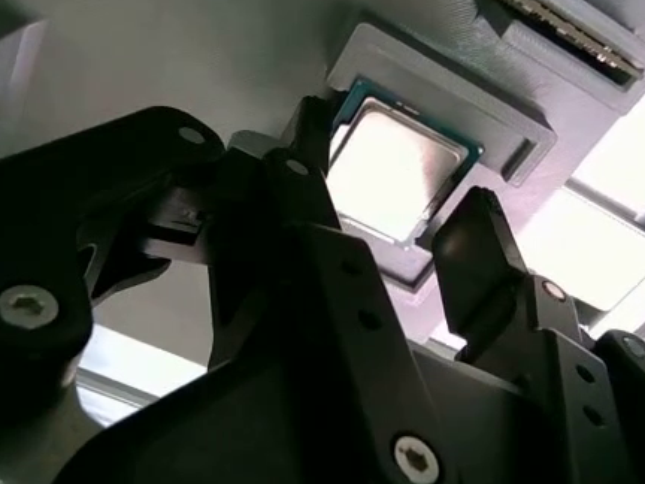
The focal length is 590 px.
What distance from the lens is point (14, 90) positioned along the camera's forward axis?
6.11 inches

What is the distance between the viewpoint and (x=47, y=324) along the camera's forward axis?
6.6 centimetres

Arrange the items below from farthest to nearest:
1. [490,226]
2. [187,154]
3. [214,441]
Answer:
[490,226] → [187,154] → [214,441]

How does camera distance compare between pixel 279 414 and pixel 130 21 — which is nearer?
pixel 279 414

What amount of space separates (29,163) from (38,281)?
2.4 centimetres

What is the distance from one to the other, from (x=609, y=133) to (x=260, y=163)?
0.106 m

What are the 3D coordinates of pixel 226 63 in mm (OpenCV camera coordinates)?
(-25, -46, 150)

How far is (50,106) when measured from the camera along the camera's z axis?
160 mm

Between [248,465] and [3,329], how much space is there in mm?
29

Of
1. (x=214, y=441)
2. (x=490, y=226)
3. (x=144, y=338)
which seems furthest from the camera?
(x=144, y=338)

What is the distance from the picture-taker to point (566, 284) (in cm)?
19.4

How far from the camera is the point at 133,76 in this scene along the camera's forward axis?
154 mm

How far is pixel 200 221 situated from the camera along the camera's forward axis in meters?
0.108

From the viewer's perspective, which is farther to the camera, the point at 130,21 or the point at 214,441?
the point at 130,21

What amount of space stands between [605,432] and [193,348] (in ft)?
0.508

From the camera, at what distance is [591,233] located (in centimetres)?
18.1

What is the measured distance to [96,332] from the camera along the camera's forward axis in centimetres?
21.5

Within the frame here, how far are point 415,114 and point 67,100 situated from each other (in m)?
0.092

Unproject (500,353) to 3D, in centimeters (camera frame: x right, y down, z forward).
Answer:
(3.2, 2.0, 10.6)

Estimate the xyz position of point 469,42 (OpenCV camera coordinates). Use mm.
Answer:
(37, -50, 143)

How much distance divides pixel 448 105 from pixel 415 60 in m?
0.014

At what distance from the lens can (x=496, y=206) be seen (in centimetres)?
14.4

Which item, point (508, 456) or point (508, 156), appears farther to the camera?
point (508, 156)
